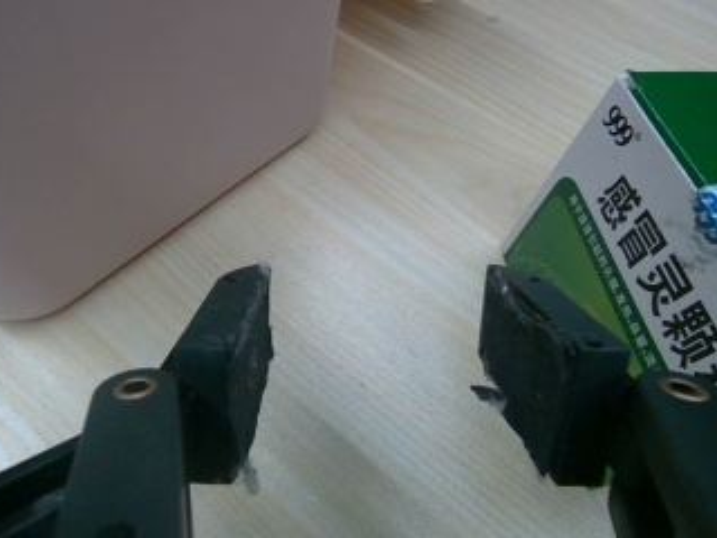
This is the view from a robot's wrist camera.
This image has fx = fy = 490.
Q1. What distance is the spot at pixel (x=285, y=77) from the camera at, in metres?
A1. 0.163m

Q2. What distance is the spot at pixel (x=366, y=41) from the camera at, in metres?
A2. 0.244m

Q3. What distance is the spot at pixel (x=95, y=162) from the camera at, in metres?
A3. 0.120m

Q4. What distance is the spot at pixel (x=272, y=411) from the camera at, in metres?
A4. 0.140m

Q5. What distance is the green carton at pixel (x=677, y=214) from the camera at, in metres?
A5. 0.109m

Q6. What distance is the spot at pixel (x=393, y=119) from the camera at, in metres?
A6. 0.216m

